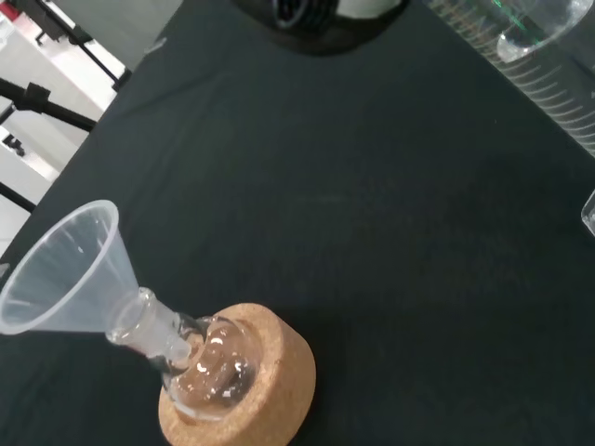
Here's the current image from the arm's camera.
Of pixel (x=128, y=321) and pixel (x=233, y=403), pixel (x=128, y=321) is higher.
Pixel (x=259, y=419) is 26 mm above the table.
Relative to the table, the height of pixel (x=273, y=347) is 30 mm.
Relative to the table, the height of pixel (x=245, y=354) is 35 mm.
